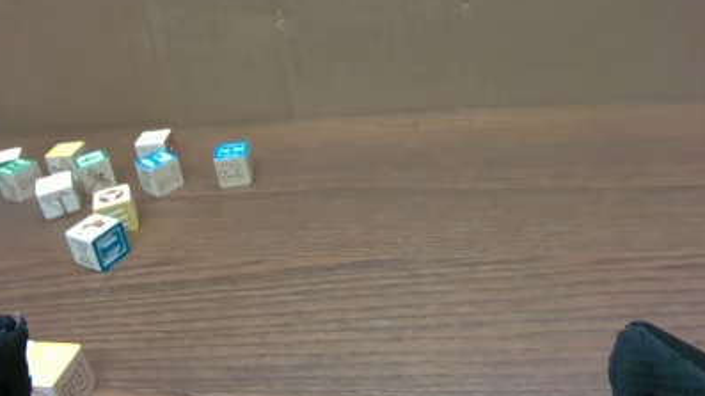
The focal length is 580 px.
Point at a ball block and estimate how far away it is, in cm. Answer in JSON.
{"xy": [231, 151], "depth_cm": 52.8}
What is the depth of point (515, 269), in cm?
38.2
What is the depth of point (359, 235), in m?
0.438
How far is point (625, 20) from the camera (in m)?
0.558
